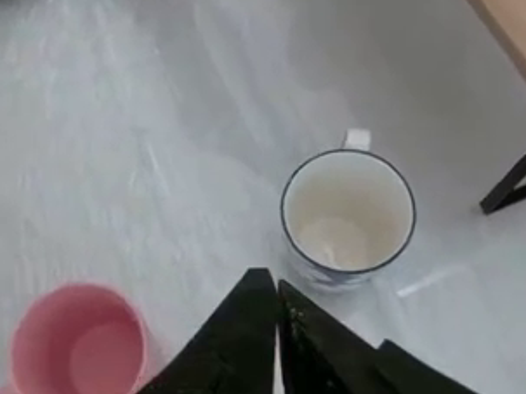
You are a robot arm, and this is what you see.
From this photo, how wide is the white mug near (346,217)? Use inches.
3.4 in
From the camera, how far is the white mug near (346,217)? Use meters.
0.361 m
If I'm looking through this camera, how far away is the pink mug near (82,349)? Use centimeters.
43.1 cm
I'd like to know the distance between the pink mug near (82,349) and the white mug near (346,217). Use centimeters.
22.4 cm
